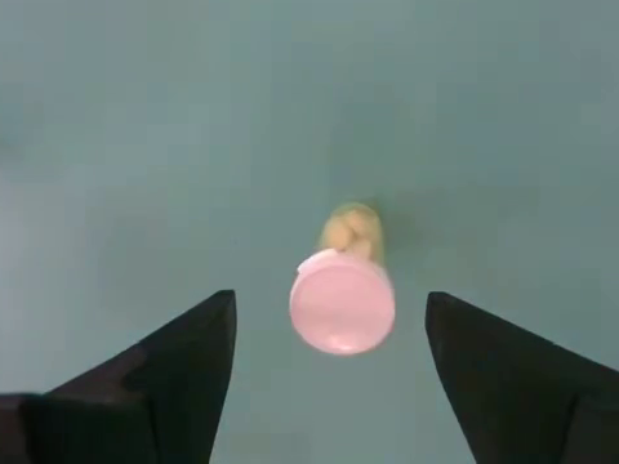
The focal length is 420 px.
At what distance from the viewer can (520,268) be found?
0.549 feet

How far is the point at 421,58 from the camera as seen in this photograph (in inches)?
5.75

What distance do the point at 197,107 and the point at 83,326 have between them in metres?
0.13

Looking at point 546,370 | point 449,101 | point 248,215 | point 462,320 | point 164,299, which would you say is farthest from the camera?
point 164,299

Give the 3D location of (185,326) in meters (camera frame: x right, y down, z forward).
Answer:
(-0.025, 0.019, 0.082)

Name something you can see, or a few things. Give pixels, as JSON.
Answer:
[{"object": "greenish bottle", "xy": [342, 299]}]

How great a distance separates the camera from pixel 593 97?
0.467ft

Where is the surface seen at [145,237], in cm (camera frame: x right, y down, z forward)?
(-7.5, 0.3, 18.8)

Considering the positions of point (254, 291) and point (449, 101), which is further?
point (254, 291)

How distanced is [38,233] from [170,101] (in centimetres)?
9.8

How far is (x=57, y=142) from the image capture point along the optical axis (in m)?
0.18

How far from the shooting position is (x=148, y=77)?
0.16 m

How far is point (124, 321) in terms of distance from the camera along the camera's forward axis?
0.679ft

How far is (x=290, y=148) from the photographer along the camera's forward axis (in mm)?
164

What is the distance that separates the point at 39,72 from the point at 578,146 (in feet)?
0.69

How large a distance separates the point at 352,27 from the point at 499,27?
0.05 m

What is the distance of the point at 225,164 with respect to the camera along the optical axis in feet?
0.56

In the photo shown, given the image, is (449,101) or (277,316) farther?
(277,316)
